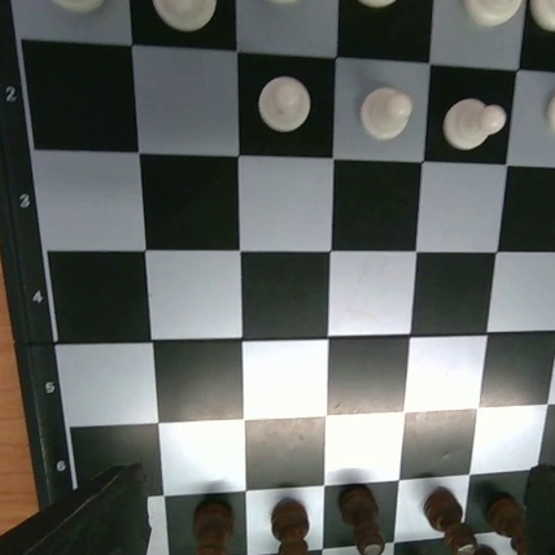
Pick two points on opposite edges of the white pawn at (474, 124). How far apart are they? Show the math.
True size ≈ 1.5 cm
Edge pixels: (459, 101), (484, 138)
Size in the image = sqrt((484 - 459)^2 + (138 - 101)^2) = 45 px
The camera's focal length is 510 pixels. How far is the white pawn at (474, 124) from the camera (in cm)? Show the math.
Depth = focal length * true size / size in the image = 510 * 1.5 / 45 = 17.0 cm
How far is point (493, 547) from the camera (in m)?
0.232
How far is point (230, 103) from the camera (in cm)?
16.2
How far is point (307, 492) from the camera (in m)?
0.207
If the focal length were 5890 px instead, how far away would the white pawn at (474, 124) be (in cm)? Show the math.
Depth = focal length * true size / size in the image = 5890 * 1.5 / 45 = 196.3 cm
